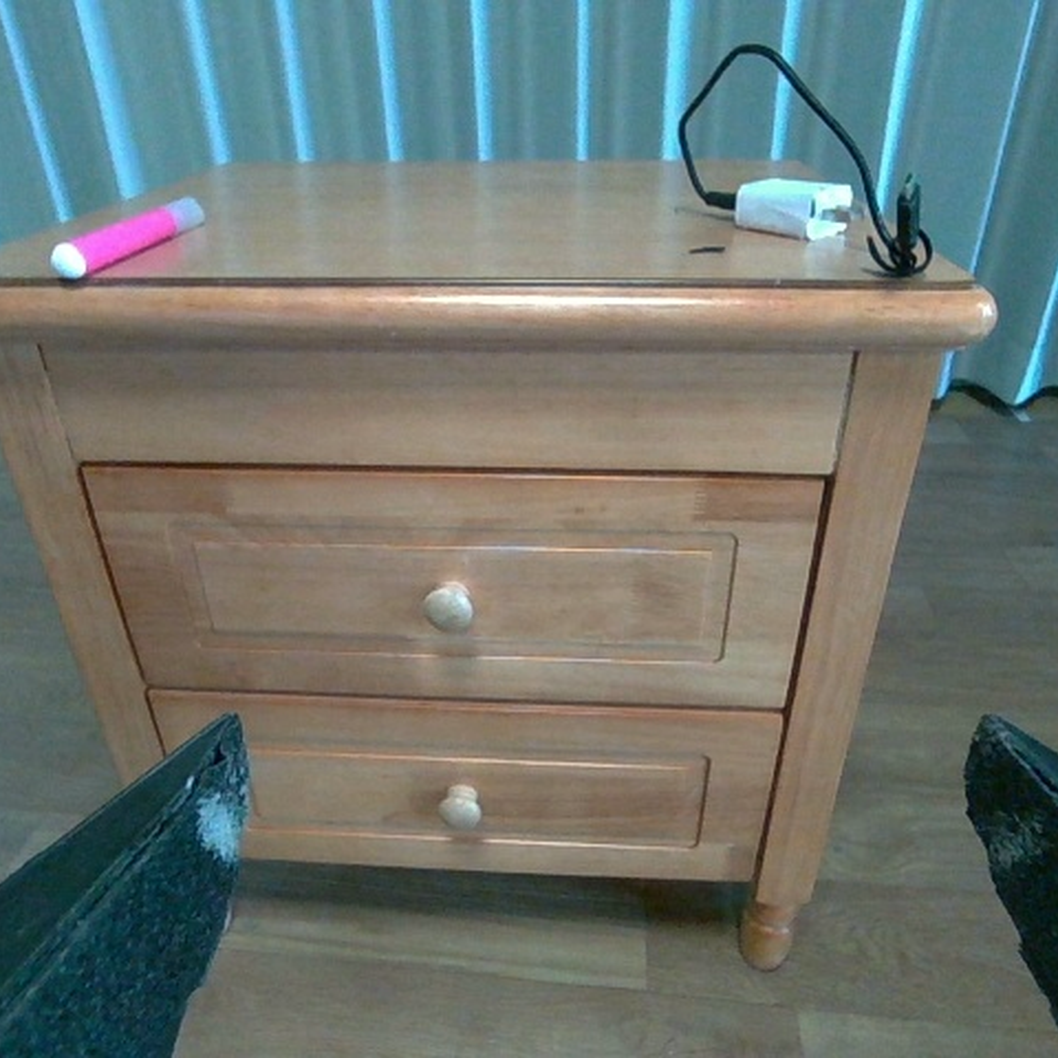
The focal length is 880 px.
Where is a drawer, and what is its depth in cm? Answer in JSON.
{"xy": [325, 583], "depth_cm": 46.9}
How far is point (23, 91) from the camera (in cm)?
126.6
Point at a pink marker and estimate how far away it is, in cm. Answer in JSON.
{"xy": [93, 252], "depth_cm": 40.3}
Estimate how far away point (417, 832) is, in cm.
57.0
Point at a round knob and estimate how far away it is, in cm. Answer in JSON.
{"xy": [446, 605], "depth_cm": 45.0}
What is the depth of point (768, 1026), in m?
0.602
